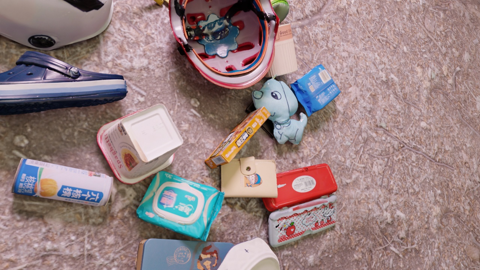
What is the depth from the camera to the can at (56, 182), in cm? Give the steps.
Opposite edges: (15, 175), (110, 193)
Physical size across the view ≈ 15.2 cm
Apparent size = √((110 − 15)² + (193 − 175)²) = 97 px
Focal length ≈ 340 px
Distance = focal length × physical size / apparent size = 340 × 15.2 / 97 = 53.3 cm
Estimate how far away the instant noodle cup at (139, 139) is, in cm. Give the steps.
Opposite edges: (106, 160), (175, 124)
Physical size across the view ≈ 13.0 cm
Apparent size = √((175 − 106)² + (160 − 124)²) = 78 px
Distance = focal length × physical size / apparent size = 340 × 13.0 / 78 = 56.7 cm
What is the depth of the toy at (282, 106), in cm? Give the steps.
Opposite edges: (263, 84), (300, 141)
Physical size across the view ≈ 15.3 cm
Apparent size = √((300 − 263)² + (141 − 84)²) = 68 px
Distance = focal length × physical size / apparent size = 340 × 15.3 / 68 = 76.5 cm
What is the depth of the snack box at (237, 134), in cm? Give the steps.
Opposite edges: (264, 107), (211, 168)
Physical size across the view ≈ 16.6 cm
Apparent size = √((264 − 211)² + (168 − 107)²) = 81 px
Distance = focal length × physical size / apparent size = 340 × 16.6 / 81 = 69.7 cm
